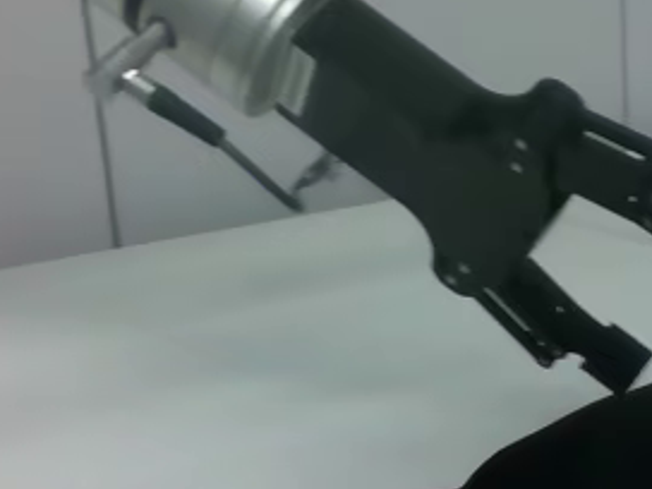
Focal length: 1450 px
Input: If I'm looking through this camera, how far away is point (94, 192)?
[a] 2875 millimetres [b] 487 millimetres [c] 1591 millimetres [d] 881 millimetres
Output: d
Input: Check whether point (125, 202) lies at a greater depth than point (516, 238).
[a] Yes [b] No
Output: a
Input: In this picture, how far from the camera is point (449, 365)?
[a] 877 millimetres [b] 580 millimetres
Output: b
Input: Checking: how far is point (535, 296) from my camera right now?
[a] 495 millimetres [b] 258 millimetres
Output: a
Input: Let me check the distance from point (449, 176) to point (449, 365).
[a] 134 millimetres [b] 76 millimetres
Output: a
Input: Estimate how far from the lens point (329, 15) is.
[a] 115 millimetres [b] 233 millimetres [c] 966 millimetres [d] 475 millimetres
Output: d
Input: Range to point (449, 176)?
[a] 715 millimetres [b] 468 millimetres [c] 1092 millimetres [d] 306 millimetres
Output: b
